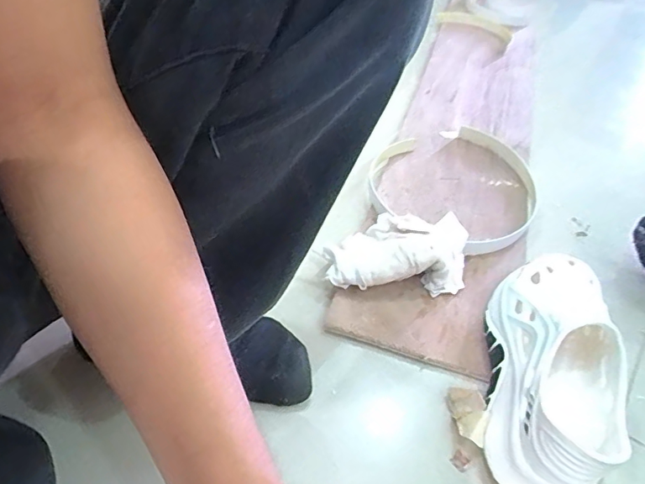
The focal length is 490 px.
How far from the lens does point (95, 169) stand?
0.675 feet

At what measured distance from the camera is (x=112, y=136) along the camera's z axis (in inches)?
8.30

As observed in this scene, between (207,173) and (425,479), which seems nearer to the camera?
(207,173)

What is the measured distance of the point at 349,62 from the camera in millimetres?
234

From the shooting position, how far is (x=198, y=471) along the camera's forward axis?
190mm

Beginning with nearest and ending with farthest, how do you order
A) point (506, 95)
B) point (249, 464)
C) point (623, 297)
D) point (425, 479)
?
point (249, 464) → point (425, 479) → point (623, 297) → point (506, 95)

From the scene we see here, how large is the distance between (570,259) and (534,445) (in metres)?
0.22

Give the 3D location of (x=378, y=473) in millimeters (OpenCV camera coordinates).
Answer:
(49, 202, 426)

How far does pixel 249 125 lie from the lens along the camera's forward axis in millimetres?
251

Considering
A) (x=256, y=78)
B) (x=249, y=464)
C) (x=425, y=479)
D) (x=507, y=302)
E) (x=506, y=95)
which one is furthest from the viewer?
(x=506, y=95)

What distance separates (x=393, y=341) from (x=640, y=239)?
32.0 cm

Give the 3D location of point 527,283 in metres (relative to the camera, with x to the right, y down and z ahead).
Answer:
(0.213, 0.043, 0.508)

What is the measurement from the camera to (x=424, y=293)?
1.835 ft

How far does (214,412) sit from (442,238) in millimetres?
419

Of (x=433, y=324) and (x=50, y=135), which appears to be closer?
(x=50, y=135)

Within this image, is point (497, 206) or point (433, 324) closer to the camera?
point (433, 324)

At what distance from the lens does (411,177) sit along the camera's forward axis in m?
0.71

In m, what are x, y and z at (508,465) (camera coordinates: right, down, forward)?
(0.155, 0.186, 0.407)

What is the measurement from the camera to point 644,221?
0.55 meters

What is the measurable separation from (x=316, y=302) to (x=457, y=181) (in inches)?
11.51

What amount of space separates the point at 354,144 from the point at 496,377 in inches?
11.82

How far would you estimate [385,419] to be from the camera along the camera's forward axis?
46.0 cm
